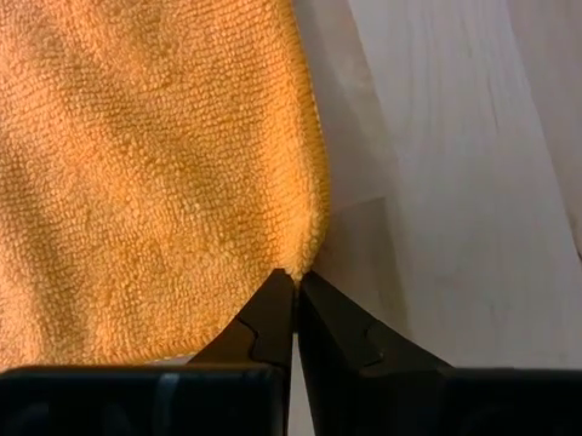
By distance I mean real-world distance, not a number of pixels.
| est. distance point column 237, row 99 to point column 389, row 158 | 1.9 in |
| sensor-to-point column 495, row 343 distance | 4.8 in |
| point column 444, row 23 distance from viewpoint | 4.7 in |
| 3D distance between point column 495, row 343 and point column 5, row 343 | 5.8 in |
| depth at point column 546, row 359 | 4.9 in |
